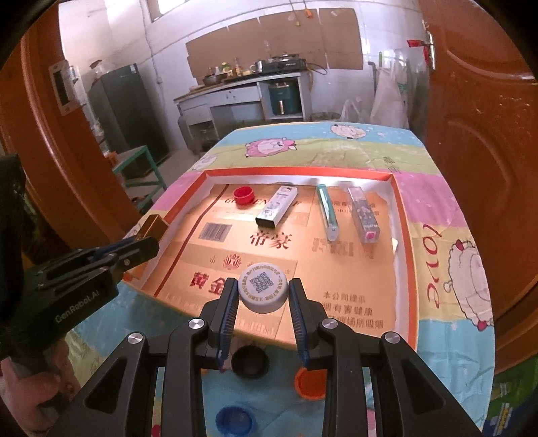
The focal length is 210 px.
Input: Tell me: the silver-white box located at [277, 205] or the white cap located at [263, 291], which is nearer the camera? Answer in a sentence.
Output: Of the silver-white box located at [277, 205] and the white cap located at [263, 291], the one in front from the camera's view is the white cap.
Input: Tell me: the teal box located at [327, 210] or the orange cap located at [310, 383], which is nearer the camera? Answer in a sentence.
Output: Of the teal box located at [327, 210] and the orange cap located at [310, 383], the one in front from the camera's view is the orange cap.
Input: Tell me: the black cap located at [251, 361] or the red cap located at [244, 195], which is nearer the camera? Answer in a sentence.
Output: Of the black cap located at [251, 361] and the red cap located at [244, 195], the one in front from the camera's view is the black cap.
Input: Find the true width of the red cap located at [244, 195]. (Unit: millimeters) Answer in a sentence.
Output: A grasp on the red cap located at [244, 195] requires a jaw opening of about 30 millimeters.
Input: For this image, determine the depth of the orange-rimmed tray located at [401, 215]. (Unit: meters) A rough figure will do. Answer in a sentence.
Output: The distance from the camera to the orange-rimmed tray located at [401, 215] is 0.19 meters.
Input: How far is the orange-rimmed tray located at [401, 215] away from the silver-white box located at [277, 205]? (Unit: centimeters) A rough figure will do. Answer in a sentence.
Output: The distance separating the orange-rimmed tray located at [401, 215] and the silver-white box located at [277, 205] is roughly 15 centimeters.
